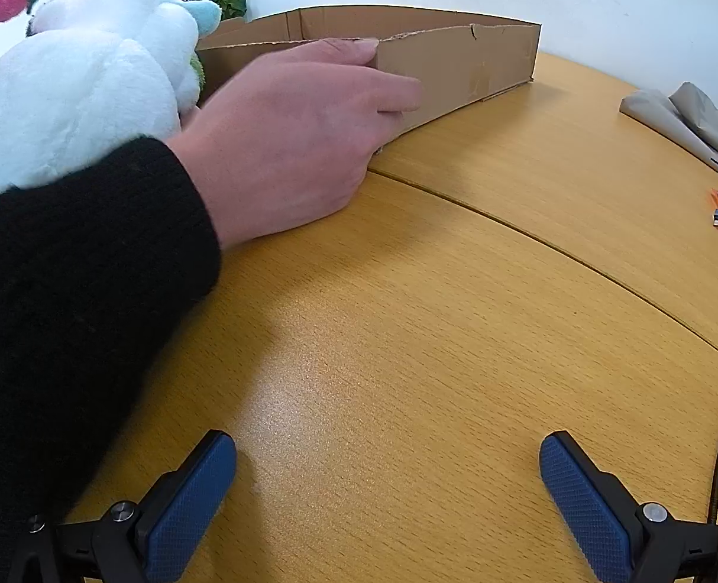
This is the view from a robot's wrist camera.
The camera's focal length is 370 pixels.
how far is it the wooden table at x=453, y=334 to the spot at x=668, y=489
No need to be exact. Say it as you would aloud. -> twelve centimetres
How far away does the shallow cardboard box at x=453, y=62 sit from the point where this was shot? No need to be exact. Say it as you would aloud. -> twenty-five centimetres
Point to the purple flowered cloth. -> not in this picture
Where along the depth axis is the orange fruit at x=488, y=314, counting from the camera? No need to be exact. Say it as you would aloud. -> not in view
